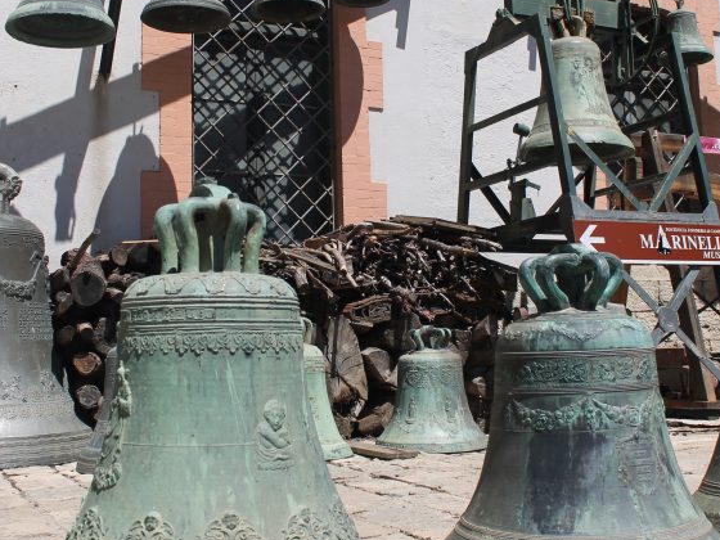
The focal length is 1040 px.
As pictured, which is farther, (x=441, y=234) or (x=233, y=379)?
(x=441, y=234)

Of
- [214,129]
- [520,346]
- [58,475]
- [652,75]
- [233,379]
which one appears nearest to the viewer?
[233,379]

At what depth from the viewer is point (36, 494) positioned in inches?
179

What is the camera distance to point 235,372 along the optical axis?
245cm

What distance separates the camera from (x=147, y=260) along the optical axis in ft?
21.2

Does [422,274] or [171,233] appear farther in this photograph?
[422,274]

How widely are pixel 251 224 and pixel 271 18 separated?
16.2 feet

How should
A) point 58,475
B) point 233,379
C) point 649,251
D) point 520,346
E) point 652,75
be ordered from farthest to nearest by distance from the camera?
point 652,75, point 649,251, point 58,475, point 520,346, point 233,379

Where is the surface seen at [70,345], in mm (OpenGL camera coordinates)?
(-1757, -453, -6328)

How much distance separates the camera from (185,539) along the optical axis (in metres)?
2.35

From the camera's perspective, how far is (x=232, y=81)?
26.3 ft

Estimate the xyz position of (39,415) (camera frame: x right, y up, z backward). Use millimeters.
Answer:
(-1689, -765, -5518)

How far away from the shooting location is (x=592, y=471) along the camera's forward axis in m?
2.92

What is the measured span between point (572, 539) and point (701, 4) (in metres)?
8.08

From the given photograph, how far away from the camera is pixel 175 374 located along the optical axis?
8.03 ft

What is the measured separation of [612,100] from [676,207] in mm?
1329

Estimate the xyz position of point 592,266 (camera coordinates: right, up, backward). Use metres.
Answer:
(0.68, 0.01, -3.04)

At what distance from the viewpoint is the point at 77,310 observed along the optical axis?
6.35 metres

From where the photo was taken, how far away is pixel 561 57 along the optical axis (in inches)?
275

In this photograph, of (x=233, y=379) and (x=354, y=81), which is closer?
(x=233, y=379)

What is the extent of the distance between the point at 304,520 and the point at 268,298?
52cm

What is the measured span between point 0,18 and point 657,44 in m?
4.74

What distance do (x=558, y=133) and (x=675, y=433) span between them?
2.04 meters
